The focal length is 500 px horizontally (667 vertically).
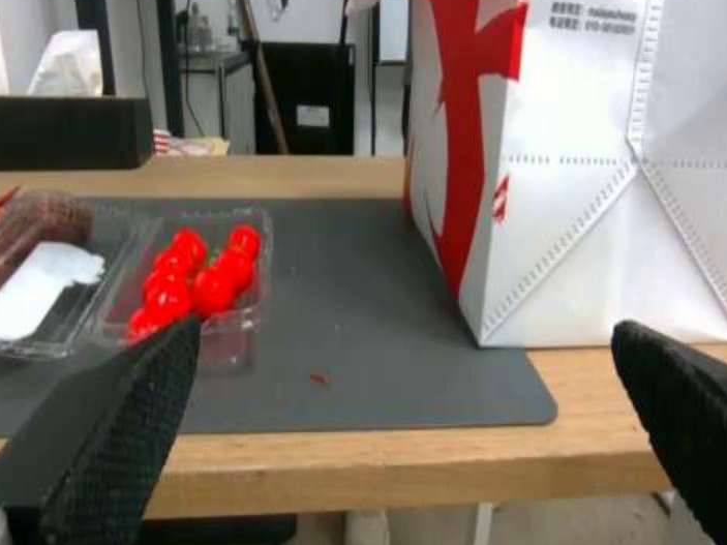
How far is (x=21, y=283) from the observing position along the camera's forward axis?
341 mm

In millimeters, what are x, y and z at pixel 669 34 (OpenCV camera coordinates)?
(182, -106, 302)

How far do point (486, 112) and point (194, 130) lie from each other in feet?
5.585

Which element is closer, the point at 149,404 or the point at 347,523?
the point at 149,404

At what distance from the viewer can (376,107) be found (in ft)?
9.835

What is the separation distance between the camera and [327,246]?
1.654 ft

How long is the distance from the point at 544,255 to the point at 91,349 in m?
0.282

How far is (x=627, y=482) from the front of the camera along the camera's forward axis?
261 millimetres

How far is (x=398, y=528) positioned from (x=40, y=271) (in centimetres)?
112.3

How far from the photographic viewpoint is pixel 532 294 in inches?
13.12

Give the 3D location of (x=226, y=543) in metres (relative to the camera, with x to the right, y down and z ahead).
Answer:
(-0.343, 0.512, 1.237)

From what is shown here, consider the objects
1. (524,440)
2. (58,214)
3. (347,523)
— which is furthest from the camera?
(347,523)

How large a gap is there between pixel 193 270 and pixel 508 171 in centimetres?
24.3

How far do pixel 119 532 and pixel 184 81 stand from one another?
1876mm

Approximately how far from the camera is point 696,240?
0.337 m

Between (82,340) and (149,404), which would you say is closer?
(149,404)

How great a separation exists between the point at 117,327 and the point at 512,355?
24.7 cm

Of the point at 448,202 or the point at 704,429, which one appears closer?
the point at 704,429

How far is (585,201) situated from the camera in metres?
0.321

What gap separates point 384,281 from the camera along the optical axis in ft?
1.419

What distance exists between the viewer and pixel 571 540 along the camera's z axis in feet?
4.241

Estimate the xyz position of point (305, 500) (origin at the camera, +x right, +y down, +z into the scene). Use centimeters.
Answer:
(-2.9, 8.5, 24.7)

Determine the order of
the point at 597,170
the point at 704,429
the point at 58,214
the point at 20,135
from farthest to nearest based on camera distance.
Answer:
the point at 20,135
the point at 58,214
the point at 597,170
the point at 704,429
